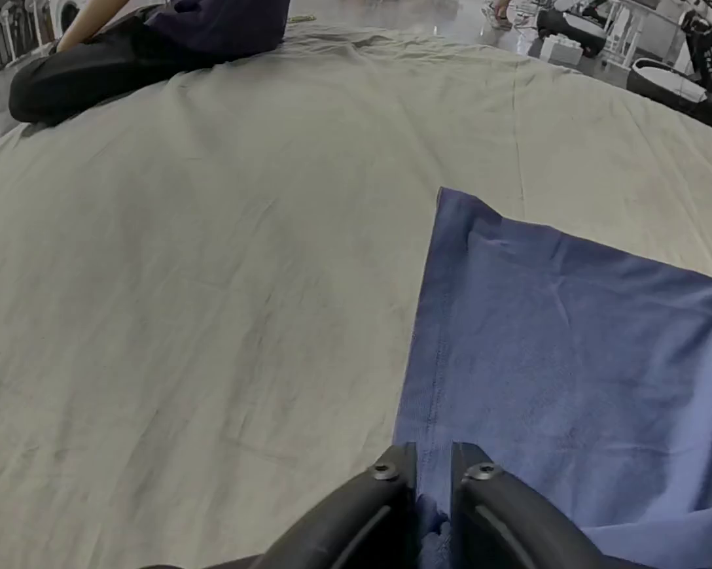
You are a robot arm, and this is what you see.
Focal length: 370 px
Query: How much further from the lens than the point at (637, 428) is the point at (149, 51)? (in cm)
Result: by 33.6cm
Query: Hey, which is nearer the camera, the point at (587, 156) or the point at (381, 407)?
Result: The point at (381, 407) is nearer the lens.
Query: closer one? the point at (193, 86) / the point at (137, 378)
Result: That would be the point at (137, 378).
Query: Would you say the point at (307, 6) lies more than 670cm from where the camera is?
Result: no
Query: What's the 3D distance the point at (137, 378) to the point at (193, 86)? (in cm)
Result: Around 45.8cm, point to point.
